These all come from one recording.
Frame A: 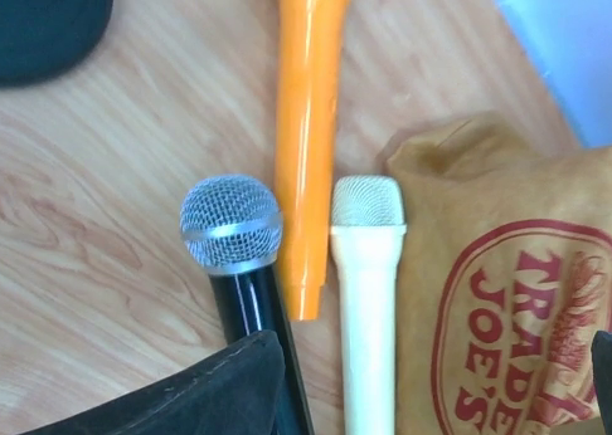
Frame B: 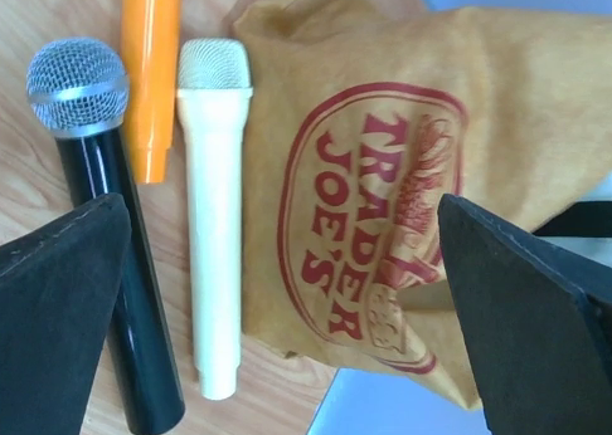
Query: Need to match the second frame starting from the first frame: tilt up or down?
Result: down
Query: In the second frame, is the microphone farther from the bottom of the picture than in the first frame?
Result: yes
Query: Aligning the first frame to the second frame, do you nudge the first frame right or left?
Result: left
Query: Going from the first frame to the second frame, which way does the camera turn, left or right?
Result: right
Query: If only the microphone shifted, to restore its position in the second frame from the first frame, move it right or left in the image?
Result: left
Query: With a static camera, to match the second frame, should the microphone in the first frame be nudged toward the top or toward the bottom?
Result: toward the top
